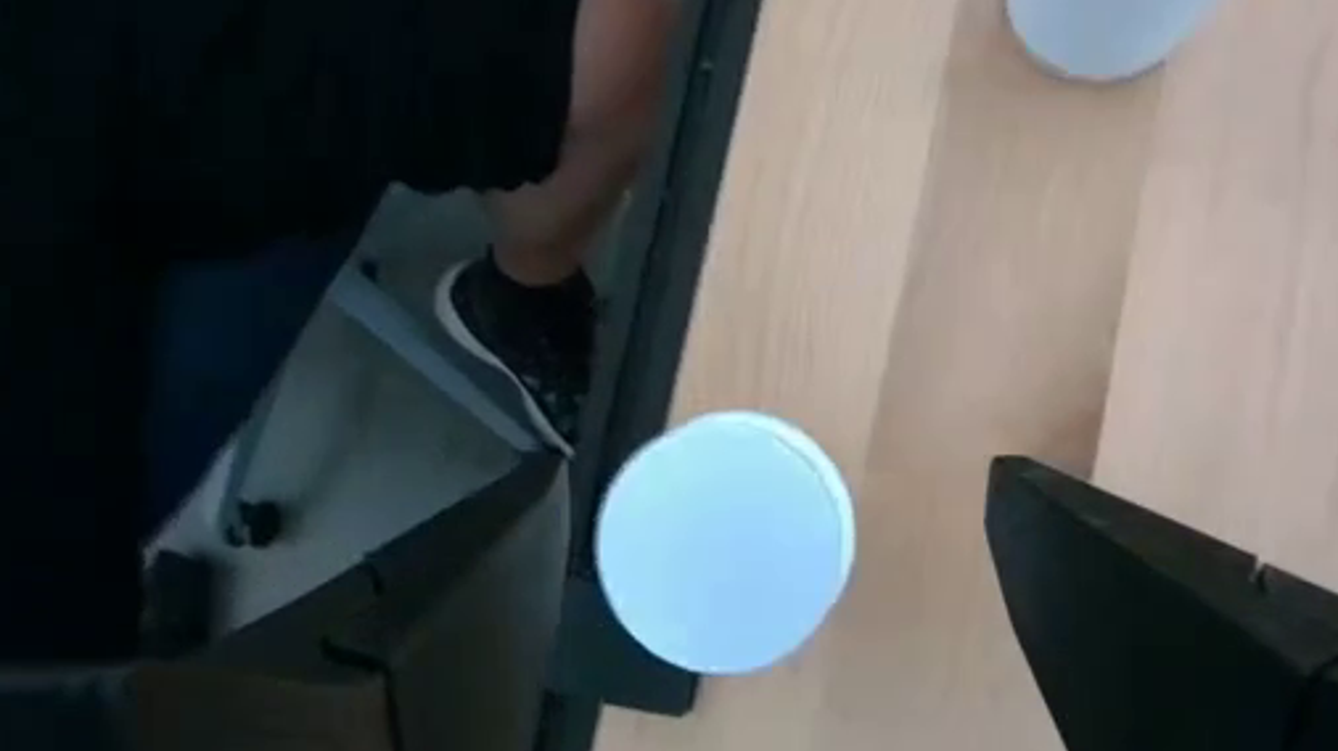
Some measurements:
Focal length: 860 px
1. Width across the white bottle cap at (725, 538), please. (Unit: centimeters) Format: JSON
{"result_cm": 4}
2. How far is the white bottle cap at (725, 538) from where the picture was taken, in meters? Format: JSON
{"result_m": 0.12}
